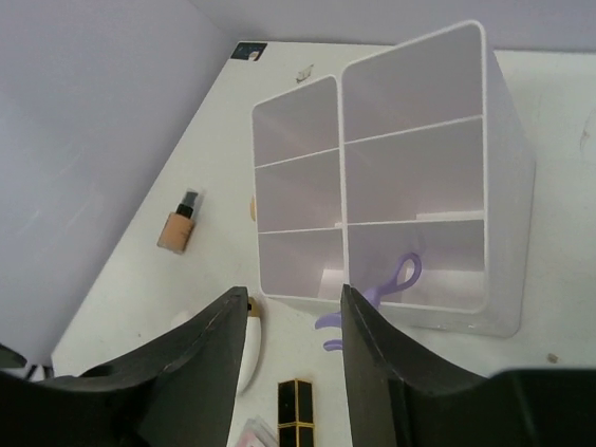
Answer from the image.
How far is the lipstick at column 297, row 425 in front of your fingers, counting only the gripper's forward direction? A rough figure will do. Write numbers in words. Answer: twenty-one millimetres
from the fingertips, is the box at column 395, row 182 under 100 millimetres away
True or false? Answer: false
